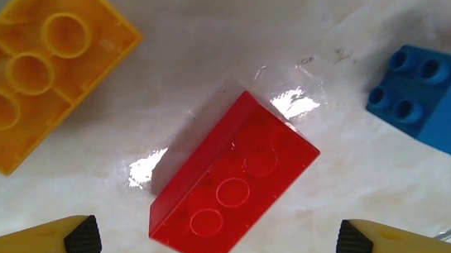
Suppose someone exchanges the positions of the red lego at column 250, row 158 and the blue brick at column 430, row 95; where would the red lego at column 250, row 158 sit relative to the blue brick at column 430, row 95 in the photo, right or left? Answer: Right
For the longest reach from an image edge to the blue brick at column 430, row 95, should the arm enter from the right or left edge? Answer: Left
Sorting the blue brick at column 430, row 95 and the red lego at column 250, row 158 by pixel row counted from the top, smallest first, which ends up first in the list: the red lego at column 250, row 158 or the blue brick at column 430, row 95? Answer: The blue brick
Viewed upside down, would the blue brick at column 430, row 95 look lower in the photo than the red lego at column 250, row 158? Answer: Yes
